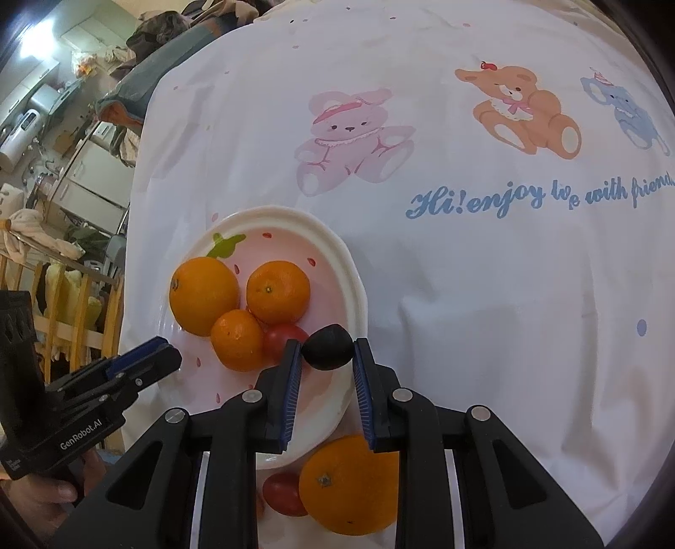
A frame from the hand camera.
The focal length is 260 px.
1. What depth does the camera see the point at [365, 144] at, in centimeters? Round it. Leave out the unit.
20
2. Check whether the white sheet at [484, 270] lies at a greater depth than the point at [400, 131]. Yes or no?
no
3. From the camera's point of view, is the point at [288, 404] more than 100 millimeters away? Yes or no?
no
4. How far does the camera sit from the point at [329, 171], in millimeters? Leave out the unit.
203
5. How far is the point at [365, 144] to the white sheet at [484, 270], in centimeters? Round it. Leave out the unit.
14
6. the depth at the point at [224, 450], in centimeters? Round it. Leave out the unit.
5
